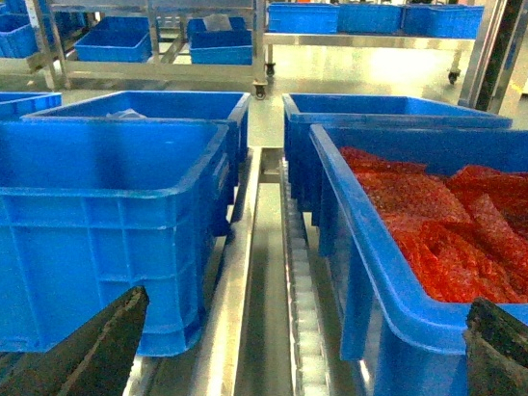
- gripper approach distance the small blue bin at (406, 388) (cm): 6
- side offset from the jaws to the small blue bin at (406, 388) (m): right: 0.07
